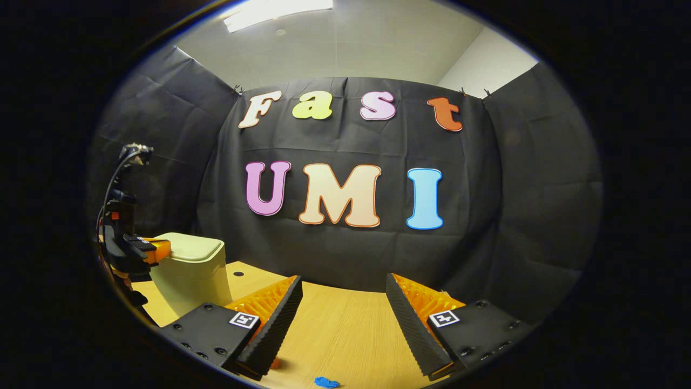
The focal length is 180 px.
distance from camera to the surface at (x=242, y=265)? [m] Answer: 0.834 m
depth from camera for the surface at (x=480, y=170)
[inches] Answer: 24.5 in
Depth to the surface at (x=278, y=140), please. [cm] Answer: 85.9 cm
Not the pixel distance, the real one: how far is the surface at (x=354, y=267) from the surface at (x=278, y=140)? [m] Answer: 0.823 m
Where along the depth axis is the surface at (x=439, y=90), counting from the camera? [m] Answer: 0.715 m
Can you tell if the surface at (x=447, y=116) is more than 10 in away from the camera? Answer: yes
